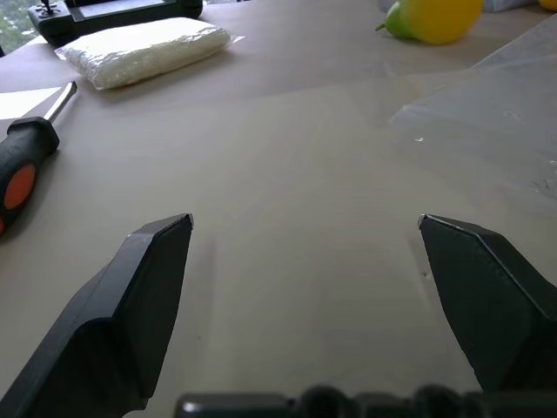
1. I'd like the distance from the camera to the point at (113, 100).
0.258 metres
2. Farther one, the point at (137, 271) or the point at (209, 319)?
the point at (209, 319)
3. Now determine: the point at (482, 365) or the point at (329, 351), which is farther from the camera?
the point at (329, 351)
